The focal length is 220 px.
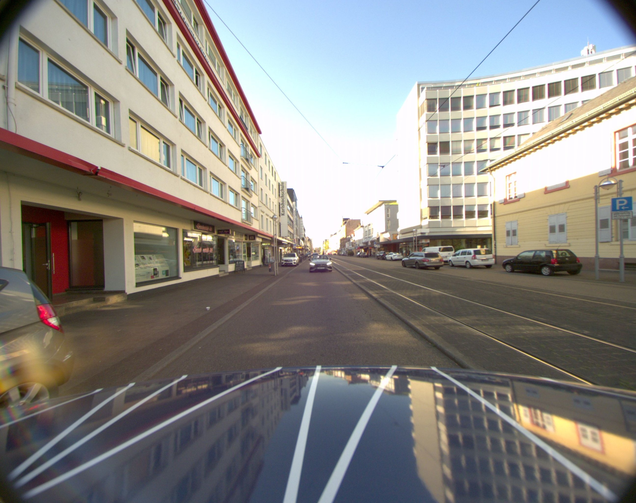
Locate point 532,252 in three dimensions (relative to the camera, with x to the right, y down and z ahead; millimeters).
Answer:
(16448, -141, 17252)

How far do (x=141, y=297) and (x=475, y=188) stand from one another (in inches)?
1578

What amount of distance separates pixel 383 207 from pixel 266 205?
112 ft

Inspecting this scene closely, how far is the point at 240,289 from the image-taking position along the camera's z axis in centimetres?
1066

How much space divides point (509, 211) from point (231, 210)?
23.1 m

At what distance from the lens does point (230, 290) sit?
10201mm

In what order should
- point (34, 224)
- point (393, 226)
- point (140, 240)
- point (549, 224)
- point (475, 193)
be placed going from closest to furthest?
point (34, 224)
point (140, 240)
point (549, 224)
point (475, 193)
point (393, 226)

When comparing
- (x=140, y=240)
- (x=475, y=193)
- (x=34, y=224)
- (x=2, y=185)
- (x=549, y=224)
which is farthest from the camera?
(x=475, y=193)

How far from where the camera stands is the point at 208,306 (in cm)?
727

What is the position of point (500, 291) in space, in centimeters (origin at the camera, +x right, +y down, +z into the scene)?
(684, 140, 842)

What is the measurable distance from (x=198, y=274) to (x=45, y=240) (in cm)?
626

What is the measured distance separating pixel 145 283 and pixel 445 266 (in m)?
18.1

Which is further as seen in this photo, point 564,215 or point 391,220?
point 391,220

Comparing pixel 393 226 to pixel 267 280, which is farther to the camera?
pixel 393 226

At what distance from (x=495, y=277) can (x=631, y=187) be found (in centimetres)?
769

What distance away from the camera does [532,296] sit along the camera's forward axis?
7.39 meters

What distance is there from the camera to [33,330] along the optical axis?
2.05m

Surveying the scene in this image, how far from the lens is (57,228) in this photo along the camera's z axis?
737 centimetres

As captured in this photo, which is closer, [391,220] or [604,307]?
[604,307]

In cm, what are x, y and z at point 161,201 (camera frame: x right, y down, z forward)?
(-503, -166, 711)

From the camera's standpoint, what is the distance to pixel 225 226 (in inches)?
538

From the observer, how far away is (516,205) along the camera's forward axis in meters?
18.4

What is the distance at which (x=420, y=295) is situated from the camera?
7944mm
